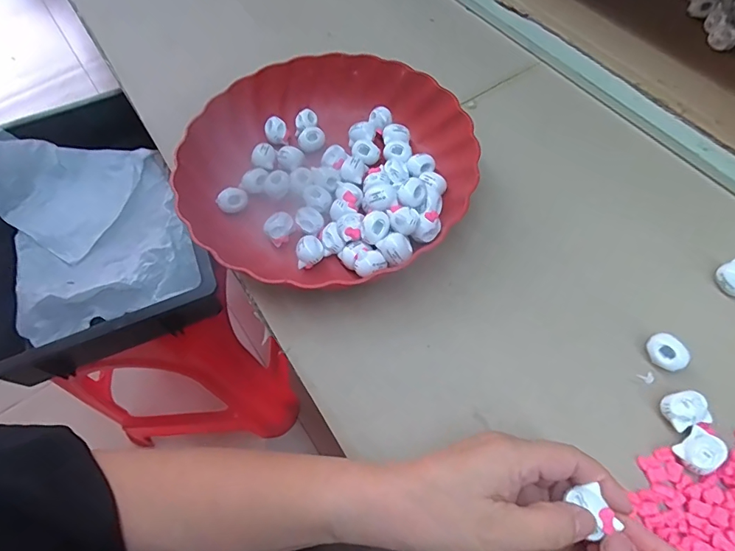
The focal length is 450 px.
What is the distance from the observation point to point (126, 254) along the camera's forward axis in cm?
69.7

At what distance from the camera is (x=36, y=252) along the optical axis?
717 mm

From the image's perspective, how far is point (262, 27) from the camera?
36.10 inches

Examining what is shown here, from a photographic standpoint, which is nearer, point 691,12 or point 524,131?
point 524,131

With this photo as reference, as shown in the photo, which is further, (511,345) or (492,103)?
(492,103)

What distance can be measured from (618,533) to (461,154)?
0.920 ft

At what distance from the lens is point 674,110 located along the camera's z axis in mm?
413

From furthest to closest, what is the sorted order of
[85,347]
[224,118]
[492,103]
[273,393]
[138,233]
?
1. [273,393]
2. [138,233]
3. [85,347]
4. [492,103]
5. [224,118]

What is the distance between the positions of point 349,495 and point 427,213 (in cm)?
20.7

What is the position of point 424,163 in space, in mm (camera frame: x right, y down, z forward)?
(50, -98, 391)

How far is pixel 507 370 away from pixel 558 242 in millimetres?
122

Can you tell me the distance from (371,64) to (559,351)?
30.8 centimetres

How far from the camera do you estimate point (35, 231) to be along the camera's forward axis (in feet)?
2.452

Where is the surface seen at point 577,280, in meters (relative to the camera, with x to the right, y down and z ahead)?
(0.166, 0.004, 0.353)

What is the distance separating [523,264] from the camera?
361 mm

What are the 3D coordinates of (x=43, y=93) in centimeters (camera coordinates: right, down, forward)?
(-154.3, -86.7, 213.1)

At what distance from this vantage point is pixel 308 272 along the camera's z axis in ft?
1.190

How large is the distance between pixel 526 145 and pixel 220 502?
37.6 cm

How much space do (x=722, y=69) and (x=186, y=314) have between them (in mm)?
646

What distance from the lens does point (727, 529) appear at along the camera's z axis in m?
0.253

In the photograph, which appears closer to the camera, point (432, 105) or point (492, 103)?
point (432, 105)

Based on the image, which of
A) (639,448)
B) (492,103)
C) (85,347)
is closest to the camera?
(639,448)

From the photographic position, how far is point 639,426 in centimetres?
29.3
